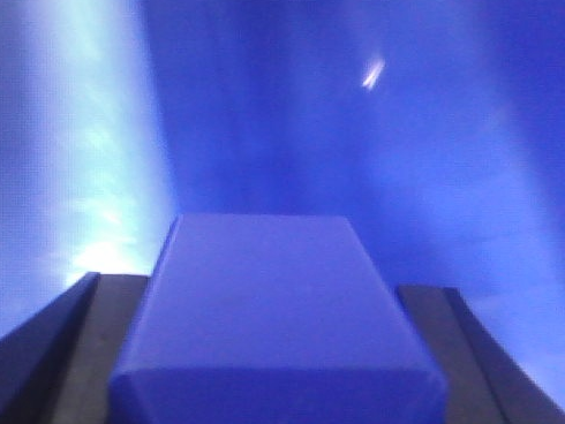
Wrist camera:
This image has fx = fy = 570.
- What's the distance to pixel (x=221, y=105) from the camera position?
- 29.4 cm
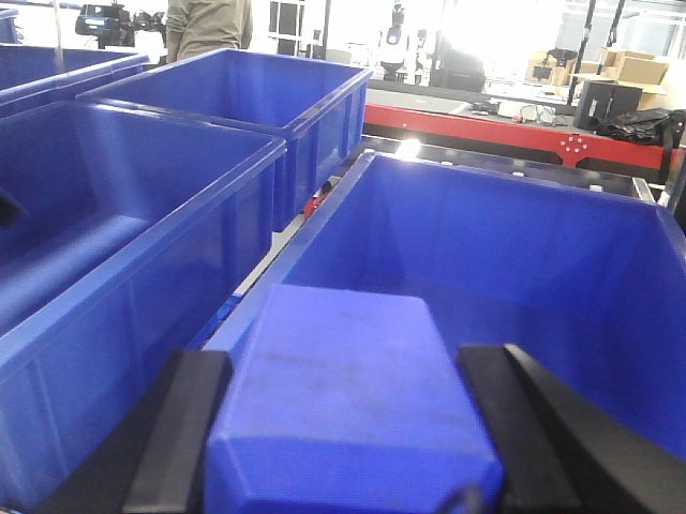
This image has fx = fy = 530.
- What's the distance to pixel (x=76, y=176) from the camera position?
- 78.9 cm
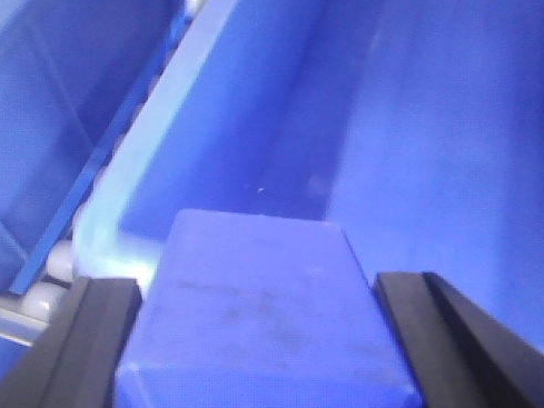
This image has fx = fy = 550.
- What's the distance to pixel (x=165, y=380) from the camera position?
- 7.3 cm
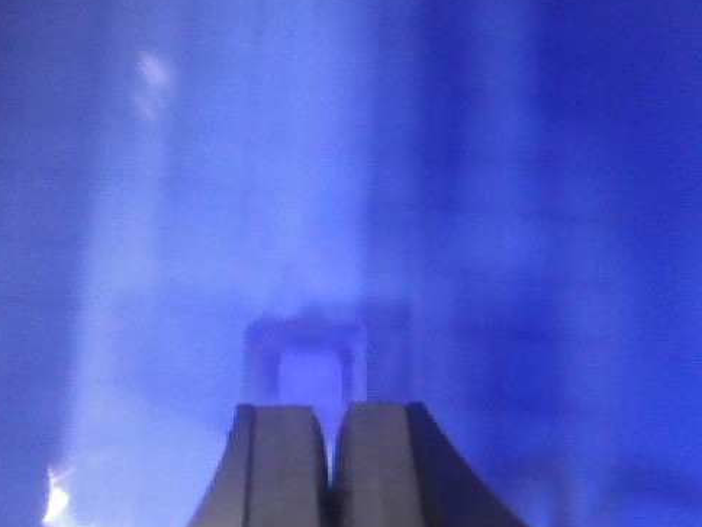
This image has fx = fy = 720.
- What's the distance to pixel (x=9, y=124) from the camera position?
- 32.6 cm
